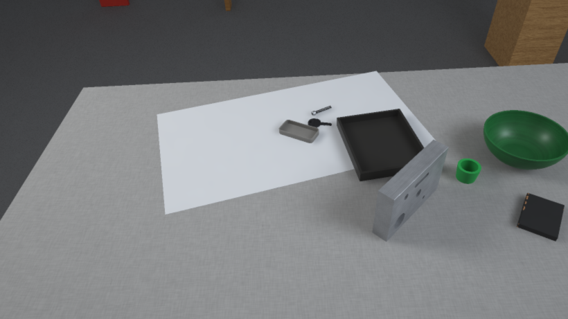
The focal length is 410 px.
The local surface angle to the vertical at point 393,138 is 90 degrees.
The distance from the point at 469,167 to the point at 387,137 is 0.149 m.
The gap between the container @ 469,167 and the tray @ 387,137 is 0.037 m.
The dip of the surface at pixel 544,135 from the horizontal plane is 56 degrees.
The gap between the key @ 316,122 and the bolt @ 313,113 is 0.010 m.
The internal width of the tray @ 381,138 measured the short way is 0.115 m.
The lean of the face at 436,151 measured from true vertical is 90 degrees.
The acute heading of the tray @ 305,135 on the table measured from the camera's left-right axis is 29 degrees.
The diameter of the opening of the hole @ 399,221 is 0.026 m.
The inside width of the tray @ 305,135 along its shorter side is 0.033 m.
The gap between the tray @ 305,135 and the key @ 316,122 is 0.007 m.
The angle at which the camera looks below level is 43 degrees.
